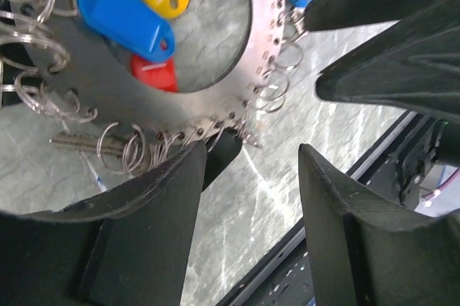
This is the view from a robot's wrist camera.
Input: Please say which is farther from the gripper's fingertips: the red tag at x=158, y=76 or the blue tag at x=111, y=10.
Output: The blue tag
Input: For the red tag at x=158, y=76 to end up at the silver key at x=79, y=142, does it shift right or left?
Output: Left
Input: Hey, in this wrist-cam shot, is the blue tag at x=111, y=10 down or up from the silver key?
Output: Up
